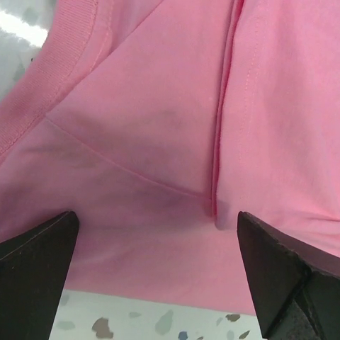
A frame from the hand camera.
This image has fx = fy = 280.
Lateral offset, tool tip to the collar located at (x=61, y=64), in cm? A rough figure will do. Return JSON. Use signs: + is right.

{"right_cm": -4}

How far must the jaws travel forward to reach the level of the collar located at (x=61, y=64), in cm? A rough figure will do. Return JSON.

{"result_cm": 4}

